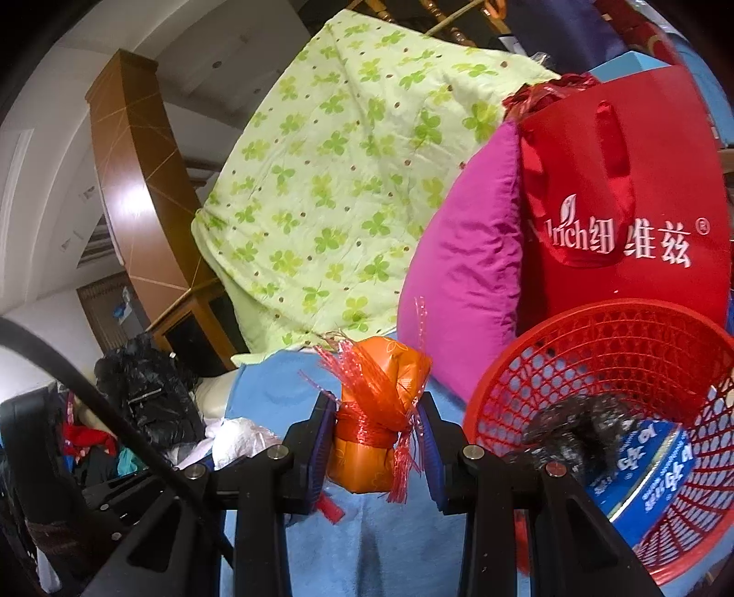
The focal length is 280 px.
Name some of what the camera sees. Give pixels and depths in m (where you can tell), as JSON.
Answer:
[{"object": "black crumpled bag", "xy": [578, 427], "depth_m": 0.141}, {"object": "red basket", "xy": [610, 340], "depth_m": 0.197}, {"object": "blue packet", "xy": [642, 473]}]

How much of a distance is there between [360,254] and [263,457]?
977mm

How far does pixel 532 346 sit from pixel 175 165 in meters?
1.683

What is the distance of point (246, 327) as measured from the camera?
46.57 inches

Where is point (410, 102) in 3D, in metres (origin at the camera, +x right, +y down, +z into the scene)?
(0.100, -0.574, 0.562)

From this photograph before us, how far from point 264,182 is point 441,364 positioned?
3.451 feet

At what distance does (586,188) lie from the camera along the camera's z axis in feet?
0.661

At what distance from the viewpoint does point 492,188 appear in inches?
11.50

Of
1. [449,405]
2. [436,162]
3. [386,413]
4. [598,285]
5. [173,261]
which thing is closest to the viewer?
[386,413]

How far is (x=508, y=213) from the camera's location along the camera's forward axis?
0.291 m

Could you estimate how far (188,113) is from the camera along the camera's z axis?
174.6 cm

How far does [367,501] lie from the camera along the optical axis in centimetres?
29.7

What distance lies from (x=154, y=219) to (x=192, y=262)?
0.282 m

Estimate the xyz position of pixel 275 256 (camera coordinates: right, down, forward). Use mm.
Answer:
(-384, -269, 1060)

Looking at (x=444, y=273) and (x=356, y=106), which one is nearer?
(x=444, y=273)

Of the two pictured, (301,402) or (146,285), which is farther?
(146,285)

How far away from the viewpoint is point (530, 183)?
0.271 metres

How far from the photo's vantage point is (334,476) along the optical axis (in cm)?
10.3
